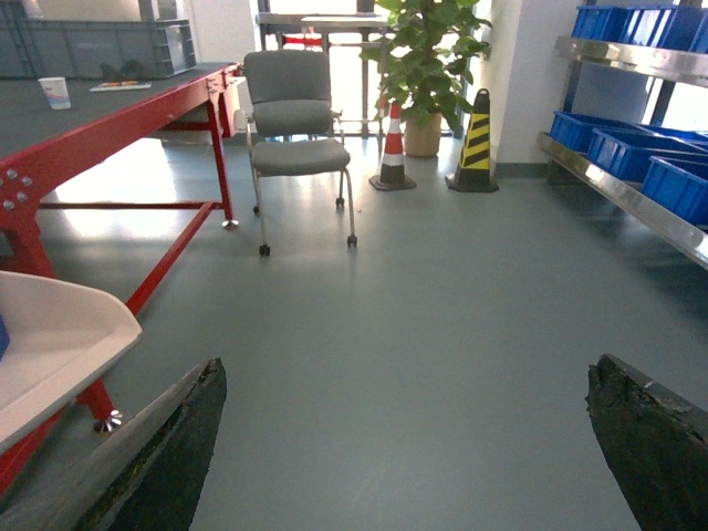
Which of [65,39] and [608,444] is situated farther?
[65,39]

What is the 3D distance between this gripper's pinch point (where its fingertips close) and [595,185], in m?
2.523

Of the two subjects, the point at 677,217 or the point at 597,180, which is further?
the point at 597,180

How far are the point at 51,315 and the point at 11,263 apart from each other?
2.937ft

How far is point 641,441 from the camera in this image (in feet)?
0.263

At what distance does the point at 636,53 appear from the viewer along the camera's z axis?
6.431 feet

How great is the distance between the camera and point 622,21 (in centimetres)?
214.0

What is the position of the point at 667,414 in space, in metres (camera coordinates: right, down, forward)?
(0.055, 0.025, 0.079)

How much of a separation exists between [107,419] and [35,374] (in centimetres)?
116.3

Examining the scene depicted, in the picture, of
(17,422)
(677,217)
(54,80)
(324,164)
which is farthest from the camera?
(324,164)

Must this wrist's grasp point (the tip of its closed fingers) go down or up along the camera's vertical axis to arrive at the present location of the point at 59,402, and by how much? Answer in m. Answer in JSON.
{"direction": "down", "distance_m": 0.052}

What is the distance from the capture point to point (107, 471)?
0.067 metres

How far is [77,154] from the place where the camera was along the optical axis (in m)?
1.106

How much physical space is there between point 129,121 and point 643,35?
2.128 m

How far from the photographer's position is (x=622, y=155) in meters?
2.103

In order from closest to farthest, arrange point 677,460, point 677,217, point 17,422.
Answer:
point 677,460
point 17,422
point 677,217

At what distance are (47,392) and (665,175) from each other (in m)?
2.216

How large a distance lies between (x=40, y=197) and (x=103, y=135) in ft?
1.011

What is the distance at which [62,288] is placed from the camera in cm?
31.5

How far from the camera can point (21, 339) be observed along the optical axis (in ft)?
0.983

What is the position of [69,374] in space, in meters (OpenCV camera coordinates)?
(-0.177, 0.061, 0.267)

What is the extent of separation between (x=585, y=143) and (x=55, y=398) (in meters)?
2.763

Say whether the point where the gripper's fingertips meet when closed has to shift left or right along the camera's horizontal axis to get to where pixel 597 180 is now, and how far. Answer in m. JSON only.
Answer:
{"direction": "right", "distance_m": 1.195}

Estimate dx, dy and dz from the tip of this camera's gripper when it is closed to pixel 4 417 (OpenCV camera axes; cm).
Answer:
(-19.6, 5.2, 12.9)

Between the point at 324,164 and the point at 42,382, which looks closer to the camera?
the point at 42,382

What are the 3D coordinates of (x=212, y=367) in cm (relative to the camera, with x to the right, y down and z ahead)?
(-3.2, 2.0, 9.5)

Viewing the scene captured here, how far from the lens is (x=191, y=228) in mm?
2153
